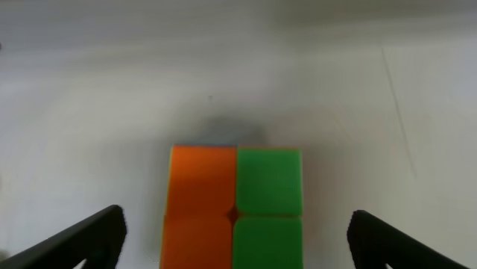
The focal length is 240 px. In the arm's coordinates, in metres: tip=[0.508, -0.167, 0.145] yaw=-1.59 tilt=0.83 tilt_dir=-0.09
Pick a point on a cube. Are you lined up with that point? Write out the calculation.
Cube: pixel (269, 167)
Going straight down, the gripper lands at: (239, 207)
Error right in the image ≈ 0.014 m
Error up in the image ≈ 0.018 m
Image right, in the arm's axes = (cos(yaw), sin(yaw)) = (cos(-1.59), sin(-1.59)) = (-0.019, -1.000)
Image up, in the arm's axes = (-sin(yaw), cos(yaw)) = (1.000, -0.019)
Move = error right × image right + error up × image up = 0.014 × (-0.019, -1.000) + 0.018 × (1.000, -0.019) = (0.018, -0.014) m
Goal = tip + move = (0.508, -0.167) + (0.018, -0.014) = (0.526, -0.181) m
Distance to move = √(0.018² + (-0.014)²) = 0.023 m
Lined up (within 0.02 m)? 0.023 ≥ 0.02, so no
